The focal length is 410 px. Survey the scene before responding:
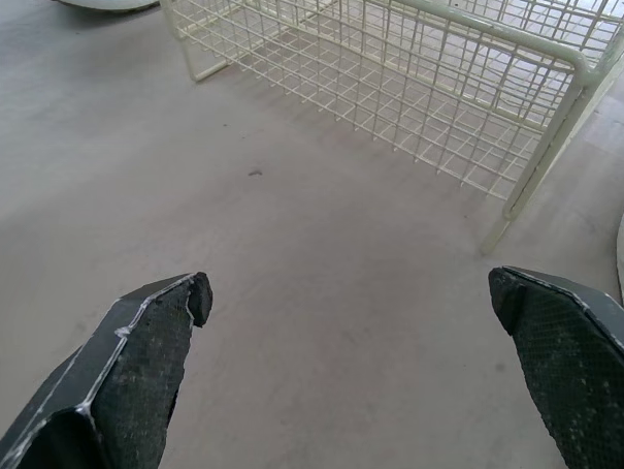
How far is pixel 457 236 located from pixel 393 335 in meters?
0.069

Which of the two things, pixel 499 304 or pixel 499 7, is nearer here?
pixel 499 304

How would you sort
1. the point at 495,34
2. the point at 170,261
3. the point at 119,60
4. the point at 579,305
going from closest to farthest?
the point at 579,305 < the point at 495,34 < the point at 170,261 < the point at 119,60

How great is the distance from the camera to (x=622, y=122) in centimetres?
27.0

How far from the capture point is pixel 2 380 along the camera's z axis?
0.577ft

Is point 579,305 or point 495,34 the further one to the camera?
point 495,34

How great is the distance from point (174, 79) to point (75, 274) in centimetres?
17.5

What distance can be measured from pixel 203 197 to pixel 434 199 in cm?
13.4

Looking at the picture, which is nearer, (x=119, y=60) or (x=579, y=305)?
(x=579, y=305)

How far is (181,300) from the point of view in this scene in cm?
9.0

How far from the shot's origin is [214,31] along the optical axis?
344mm

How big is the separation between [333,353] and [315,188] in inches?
3.96

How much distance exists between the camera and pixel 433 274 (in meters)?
0.203

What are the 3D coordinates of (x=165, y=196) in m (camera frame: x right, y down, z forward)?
(-0.087, -0.022, 0.239)

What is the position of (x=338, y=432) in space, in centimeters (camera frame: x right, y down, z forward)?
(1.0, 8.0, 16.1)

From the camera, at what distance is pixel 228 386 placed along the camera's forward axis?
0.565 ft

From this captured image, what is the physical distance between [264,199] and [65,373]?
0.590 feet

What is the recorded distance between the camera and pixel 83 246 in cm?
21.9

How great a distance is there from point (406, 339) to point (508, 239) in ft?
0.273

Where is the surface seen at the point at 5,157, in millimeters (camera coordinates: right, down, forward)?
(-200, -50, 263)

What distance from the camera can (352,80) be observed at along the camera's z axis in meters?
0.305

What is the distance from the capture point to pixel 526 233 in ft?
0.711

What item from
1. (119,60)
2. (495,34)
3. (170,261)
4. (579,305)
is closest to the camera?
(579,305)
